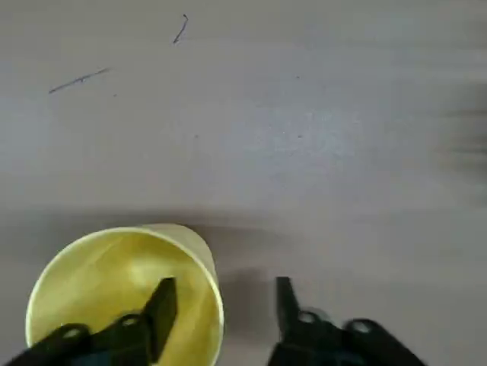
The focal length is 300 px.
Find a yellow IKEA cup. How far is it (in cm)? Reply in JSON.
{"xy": [103, 277], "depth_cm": 15.8}
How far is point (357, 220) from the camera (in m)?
0.20
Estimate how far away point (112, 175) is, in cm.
19.3
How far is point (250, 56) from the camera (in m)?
0.20
